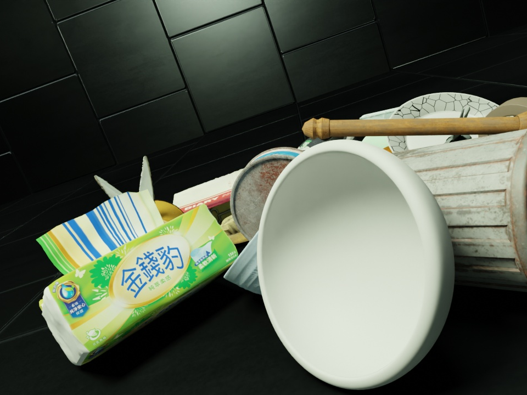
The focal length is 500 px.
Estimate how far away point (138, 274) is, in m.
0.496
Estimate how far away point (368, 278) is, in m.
0.347
